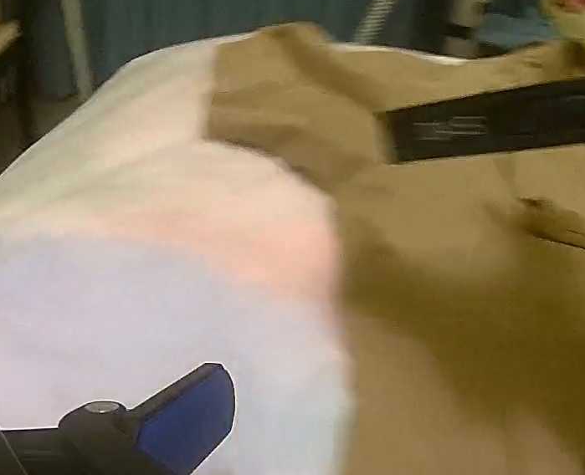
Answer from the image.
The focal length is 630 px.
How distant is the point at pixel 477,273 from pixel 207,281, in mm?
160 millimeters.
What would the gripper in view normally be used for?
It is used for grasping and moving objects.
Report the depth value at the point at pixel 477,273. I need it in mm.
361 millimeters.
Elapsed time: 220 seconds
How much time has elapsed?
220 seconds have elapsed.
Depth to the bed at pixel 89,273, please. I need it in mm.
345 millimeters.
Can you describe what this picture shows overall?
A piece of tan fabric that looks like a garment is spread over a pale, pastel-coloured cover. Two dark gripper fingers reach in from the edges, one of them with a blue pad. The background is blurry, with a bluish-green curtain-like backdrop.
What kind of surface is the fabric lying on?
A pale, bed-like surface
